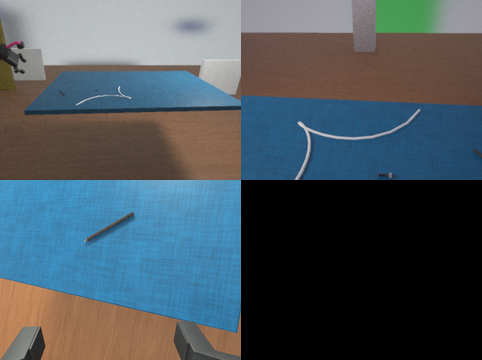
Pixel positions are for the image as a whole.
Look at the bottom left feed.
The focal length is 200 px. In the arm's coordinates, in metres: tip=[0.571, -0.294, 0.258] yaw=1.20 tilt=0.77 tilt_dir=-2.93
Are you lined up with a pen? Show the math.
Pen: at (110, 226)
Where the gripper would land if lowered straight down: (173, 315)
Offset right in the image ≈ -0.107 m
Offset up in the image ≈ 0.170 m
Image right, in the arm's axes = (cos(yaw), sin(yaw)) = (cos(1.20), sin(1.20)) = (0.362, 0.932)
Image up, in the arm's axes = (-sin(yaw), cos(yaw)) = (-0.932, 0.362)
Move = offset right * image right + offset up * image up = -0.107 * (0.362, 0.932) + 0.170 * (-0.932, 0.362) = (-0.197, -0.038) m
New position = tip + move = (0.571, -0.294) + (-0.197, -0.038) = (0.374, -0.332) m
Length of the move = sqrt((-0.197)^2 + (-0.038)^2) = 0.201 m
Lined up (within 0.02 m)? 0.201 >= 0.02, so no
